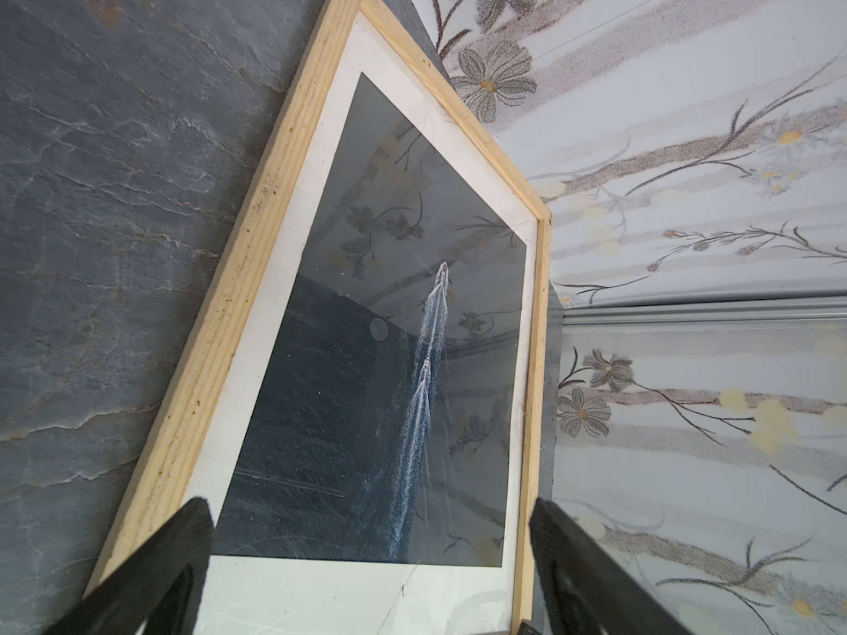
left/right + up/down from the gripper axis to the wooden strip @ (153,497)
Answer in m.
0.099 to the left, 0.056 down

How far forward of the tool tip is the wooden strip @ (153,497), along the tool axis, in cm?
4.9

